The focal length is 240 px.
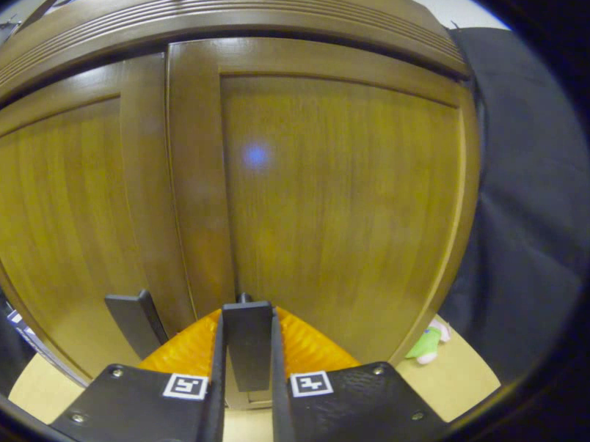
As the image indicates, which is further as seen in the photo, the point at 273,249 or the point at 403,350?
the point at 403,350

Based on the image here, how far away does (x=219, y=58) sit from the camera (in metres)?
0.10

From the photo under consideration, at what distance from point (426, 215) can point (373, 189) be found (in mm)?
67

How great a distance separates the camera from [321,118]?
132 millimetres

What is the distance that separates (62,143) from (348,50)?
20.9cm

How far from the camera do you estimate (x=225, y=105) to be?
0.377 feet

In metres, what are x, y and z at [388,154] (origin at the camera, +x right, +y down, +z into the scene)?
(0.068, -0.052, 0.152)

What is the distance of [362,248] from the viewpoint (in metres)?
0.17

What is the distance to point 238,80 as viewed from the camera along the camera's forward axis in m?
0.11

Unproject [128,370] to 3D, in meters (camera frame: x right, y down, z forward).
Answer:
(-0.057, 0.065, 0.053)

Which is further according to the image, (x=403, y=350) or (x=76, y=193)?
(x=403, y=350)

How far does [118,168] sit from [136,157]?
1.5 cm

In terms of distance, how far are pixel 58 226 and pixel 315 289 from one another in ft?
0.69

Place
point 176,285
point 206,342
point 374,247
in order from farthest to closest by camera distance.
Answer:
point 374,247
point 176,285
point 206,342

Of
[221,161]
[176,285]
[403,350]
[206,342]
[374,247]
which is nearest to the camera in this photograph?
[206,342]

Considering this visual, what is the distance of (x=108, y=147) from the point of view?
0.10 meters

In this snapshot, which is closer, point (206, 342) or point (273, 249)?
point (206, 342)

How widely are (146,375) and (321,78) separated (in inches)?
7.60

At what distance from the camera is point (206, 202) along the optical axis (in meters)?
0.13

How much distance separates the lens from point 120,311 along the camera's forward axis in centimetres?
11.5

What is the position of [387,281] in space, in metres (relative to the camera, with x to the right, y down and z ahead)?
(0.086, 0.061, 0.197)

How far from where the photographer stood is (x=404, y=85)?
0.14 meters

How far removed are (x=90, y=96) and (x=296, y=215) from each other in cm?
16.7
